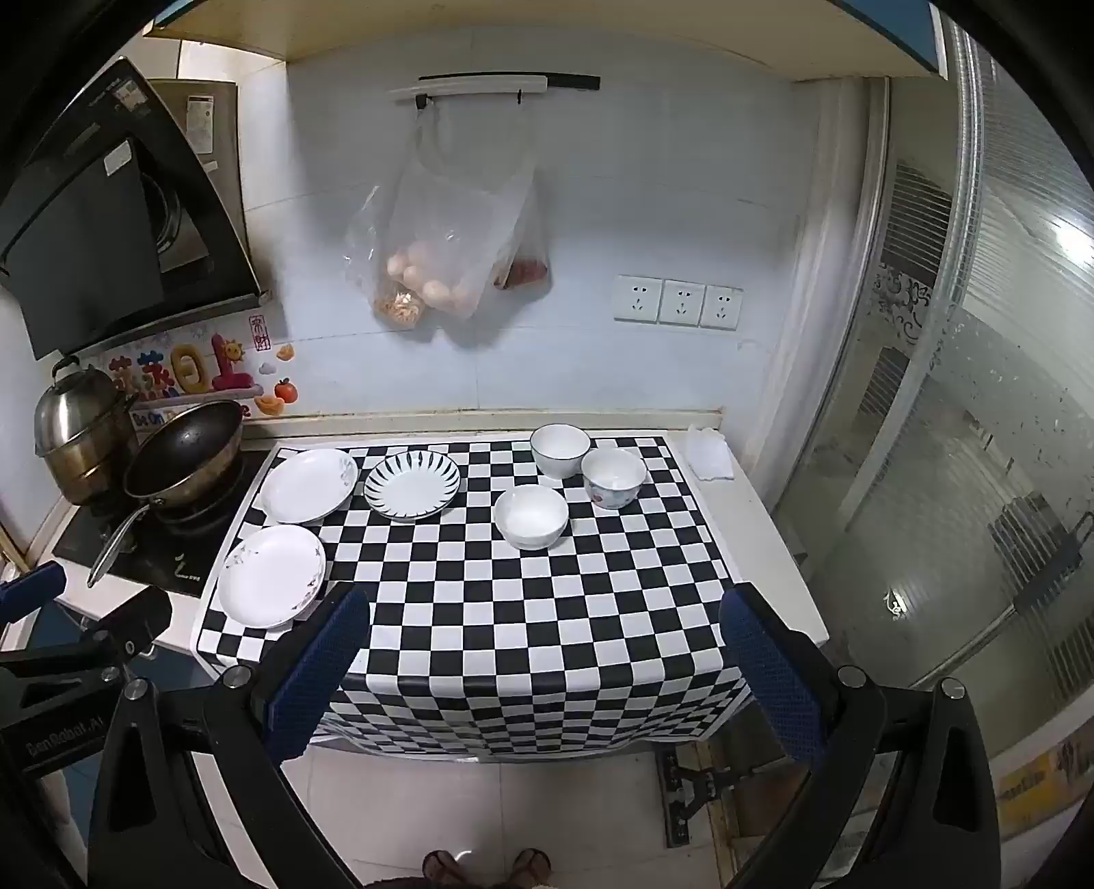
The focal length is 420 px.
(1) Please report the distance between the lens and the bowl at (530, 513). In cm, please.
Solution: Maybe 65.6 cm.
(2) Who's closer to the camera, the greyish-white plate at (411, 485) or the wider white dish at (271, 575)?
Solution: Going with the wider white dish.
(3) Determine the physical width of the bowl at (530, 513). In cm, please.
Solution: Approximately 11.4 cm.
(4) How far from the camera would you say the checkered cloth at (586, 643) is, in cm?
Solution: 51.7 cm or so.
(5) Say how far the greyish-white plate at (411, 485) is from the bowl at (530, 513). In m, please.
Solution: ~0.241 m
